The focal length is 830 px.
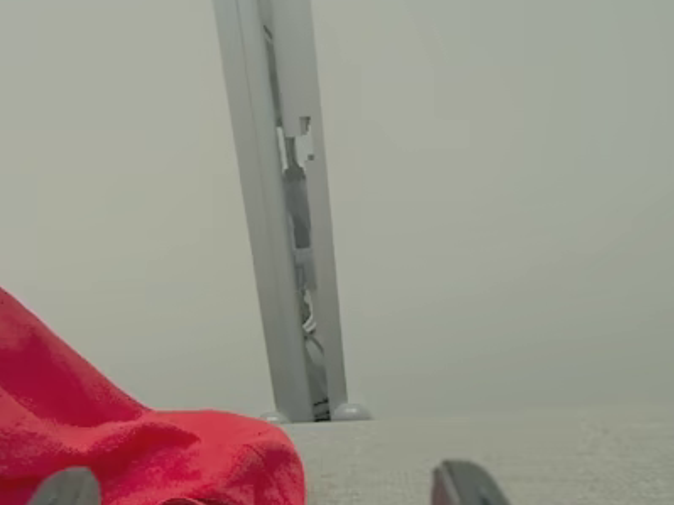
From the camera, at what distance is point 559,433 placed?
419 mm

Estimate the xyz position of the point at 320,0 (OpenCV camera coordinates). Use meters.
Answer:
(-0.016, -0.185, 0.671)

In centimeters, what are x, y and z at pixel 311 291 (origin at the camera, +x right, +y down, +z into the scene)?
(-2.3, 3.3, 71.5)

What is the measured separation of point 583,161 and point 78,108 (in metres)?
0.398

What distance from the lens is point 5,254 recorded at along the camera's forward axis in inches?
27.90

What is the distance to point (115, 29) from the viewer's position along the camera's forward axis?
673mm

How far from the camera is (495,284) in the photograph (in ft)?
2.309

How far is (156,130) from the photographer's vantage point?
2.256 ft

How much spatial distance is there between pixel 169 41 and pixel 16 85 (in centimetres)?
13.1

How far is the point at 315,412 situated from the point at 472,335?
153 mm

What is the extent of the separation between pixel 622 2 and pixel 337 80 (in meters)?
0.209

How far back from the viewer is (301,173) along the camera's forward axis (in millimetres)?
697

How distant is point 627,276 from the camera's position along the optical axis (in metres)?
0.697

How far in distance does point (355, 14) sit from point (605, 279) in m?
0.285

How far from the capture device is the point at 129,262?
708 mm

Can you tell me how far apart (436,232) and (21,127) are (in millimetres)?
350

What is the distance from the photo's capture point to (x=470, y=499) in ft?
0.312

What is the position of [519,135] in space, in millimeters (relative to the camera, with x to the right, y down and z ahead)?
(136, -86, 680)
